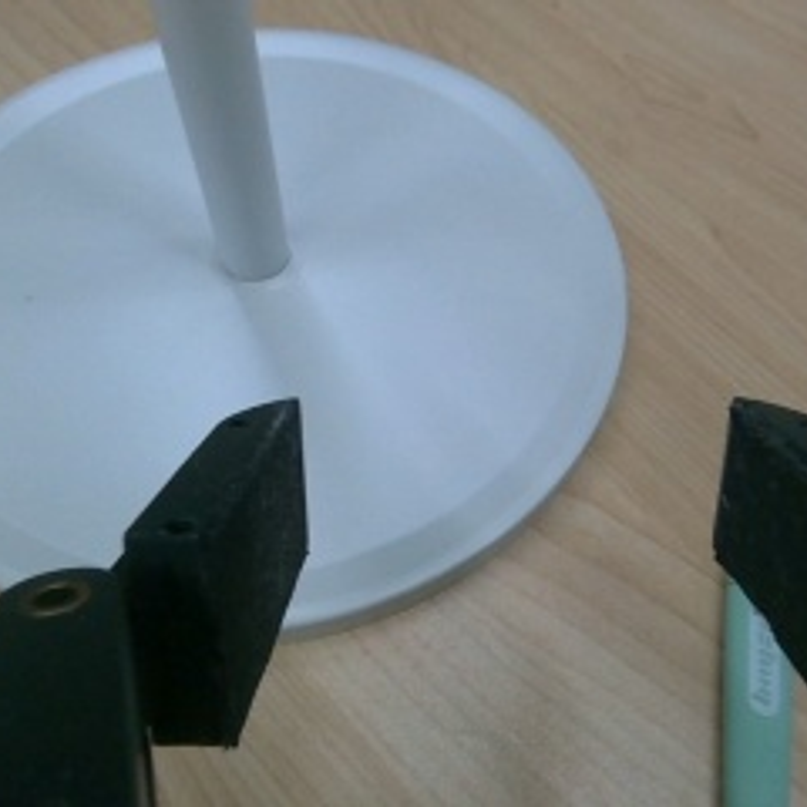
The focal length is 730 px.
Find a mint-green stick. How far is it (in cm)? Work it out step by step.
Location: (758, 711)
Edges: (724, 694), (791, 694)
Size in the image = 791 − 724 = 67 px
True size ≈ 1.5 cm
Depth = focal length × true size ÷ size in the image = 730 × 1.5 ÷ 67 = 16.3 cm
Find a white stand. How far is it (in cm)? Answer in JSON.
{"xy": [58, 344], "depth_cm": 18.9}
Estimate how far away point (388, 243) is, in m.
0.213
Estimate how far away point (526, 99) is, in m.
0.265
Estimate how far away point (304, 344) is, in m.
0.193
